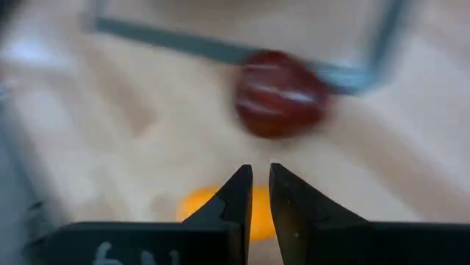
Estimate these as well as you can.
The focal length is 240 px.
With the gripper opened to 5.2 in, will the dark red fruit at pixel x=281, y=94 fit between the fingers?
A) No
B) Yes
Answer: B
Say the depth of the orange-yellow fruit at pixel x=263, y=231.
A) 13.0 in
B) 4.6 in
C) 7.7 in
Answer: C
How far back from the lens is the dark red fruit at pixel x=281, y=94?
A) 7.2 in
B) 12.6 in
Answer: A
